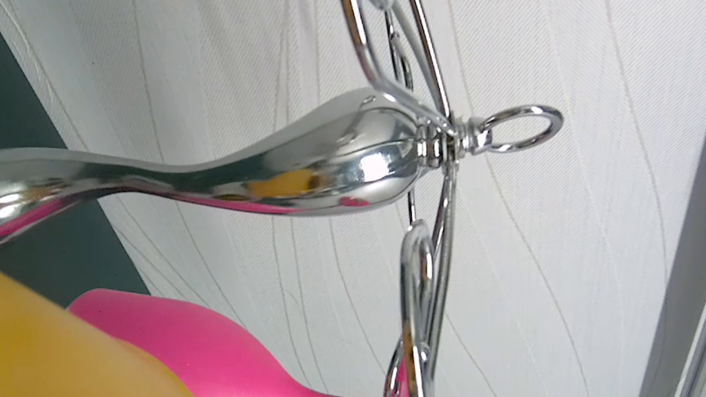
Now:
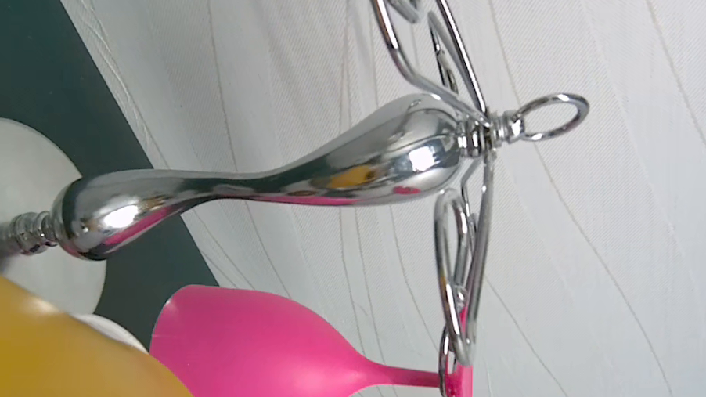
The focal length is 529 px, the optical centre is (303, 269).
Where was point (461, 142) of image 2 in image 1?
[420, 149]
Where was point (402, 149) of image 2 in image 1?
[352, 154]
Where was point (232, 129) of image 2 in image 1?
[153, 94]
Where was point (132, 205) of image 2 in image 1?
[17, 193]
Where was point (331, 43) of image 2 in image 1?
[269, 7]
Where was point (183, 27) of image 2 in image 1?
out of view
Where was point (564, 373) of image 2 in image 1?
[489, 365]
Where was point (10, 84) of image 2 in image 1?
out of view
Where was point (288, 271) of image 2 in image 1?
[214, 254]
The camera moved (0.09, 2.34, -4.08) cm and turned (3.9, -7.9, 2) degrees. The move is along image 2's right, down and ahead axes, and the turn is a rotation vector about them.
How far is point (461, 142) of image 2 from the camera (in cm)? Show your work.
Same point in image 1: (420, 149)
Lens distortion: small, but non-square pixels can throw off triangulation
Depth by eye ≈ 25.3 cm
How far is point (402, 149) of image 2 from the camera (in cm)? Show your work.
Same point in image 1: (352, 154)
Lens distortion: small, but non-square pixels can throw off triangulation
Depth by eye ≈ 25.4 cm
